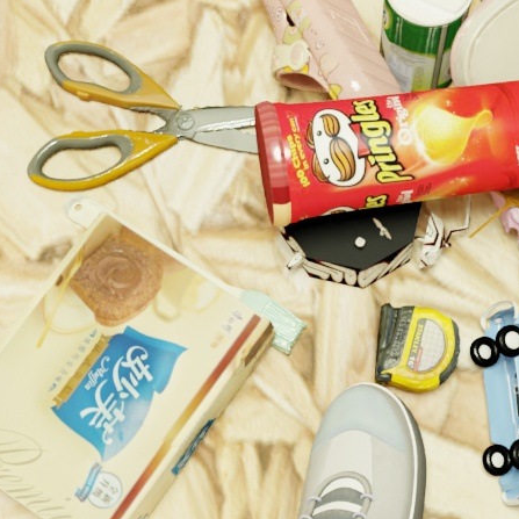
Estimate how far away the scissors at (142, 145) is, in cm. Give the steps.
Edges: (36, 152), (257, 152)
Physical size across the view ≈ 17.9 cm
Size in pixels = 257 - 36 = 221 px
Focal length ≈ 1070 px
Distance from the camera = focal length · physical size / size in pixels = 1070 · 17.9 / 221 = 86.7 cm
